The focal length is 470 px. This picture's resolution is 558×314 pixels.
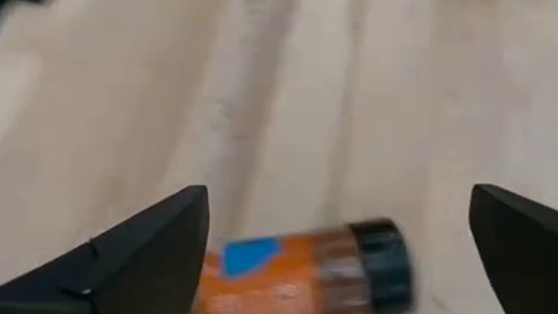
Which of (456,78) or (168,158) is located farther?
(456,78)

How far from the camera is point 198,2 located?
0.986 ft

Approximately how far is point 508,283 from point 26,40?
290 mm

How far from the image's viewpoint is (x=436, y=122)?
265mm

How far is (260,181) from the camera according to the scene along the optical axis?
0.803 ft

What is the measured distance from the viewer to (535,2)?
0.314 m

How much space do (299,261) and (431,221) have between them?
9.0 cm

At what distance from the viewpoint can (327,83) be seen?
27.5 cm

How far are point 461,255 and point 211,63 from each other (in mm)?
175

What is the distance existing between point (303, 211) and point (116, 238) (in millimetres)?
165

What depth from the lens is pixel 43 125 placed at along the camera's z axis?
0.255m

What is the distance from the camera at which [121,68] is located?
0.897ft

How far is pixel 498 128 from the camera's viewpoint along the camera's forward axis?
0.265 meters

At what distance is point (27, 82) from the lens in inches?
10.49

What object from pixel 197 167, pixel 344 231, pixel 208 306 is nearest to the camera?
pixel 208 306

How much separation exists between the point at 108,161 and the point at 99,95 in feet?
0.142

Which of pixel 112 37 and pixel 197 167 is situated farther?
pixel 112 37

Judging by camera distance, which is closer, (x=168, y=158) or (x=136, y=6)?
(x=168, y=158)

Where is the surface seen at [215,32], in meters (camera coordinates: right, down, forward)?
(-0.040, -0.079, 0.289)

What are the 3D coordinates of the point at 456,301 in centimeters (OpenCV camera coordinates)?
(8.4, 6.8, 22.1)

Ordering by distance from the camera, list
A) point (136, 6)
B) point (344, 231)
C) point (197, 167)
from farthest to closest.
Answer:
1. point (136, 6)
2. point (197, 167)
3. point (344, 231)

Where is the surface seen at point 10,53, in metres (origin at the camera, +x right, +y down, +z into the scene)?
(-0.159, -0.062, 0.275)

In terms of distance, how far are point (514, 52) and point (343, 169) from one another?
14.6 centimetres
